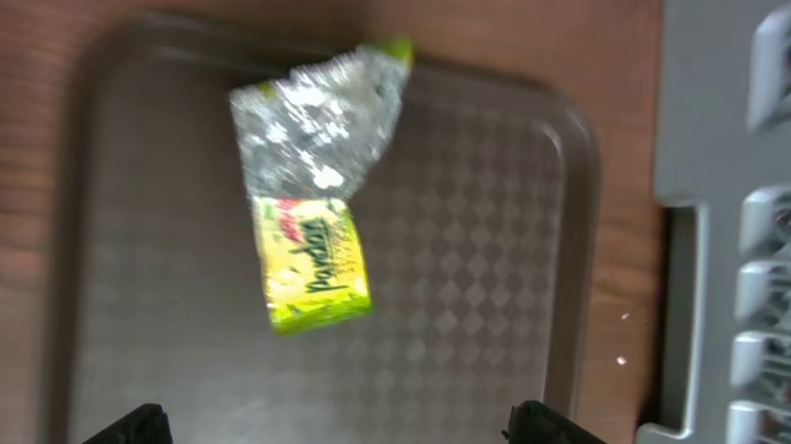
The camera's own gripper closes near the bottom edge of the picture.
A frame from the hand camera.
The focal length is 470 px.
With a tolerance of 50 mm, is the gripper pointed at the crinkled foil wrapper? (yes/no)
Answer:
yes
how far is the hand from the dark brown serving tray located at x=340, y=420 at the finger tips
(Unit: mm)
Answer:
approximately 183 mm
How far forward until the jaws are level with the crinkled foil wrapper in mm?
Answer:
approximately 175 mm
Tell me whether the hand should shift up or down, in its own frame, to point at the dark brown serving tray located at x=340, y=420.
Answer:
down
